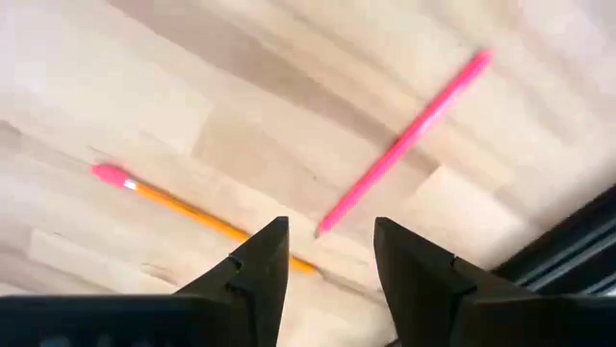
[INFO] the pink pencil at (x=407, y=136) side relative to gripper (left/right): right
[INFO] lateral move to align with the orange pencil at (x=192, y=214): left 9.7 cm
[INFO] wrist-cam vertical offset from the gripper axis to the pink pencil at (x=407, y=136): up 0.7 cm
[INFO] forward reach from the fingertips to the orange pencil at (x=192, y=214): 11.8 cm
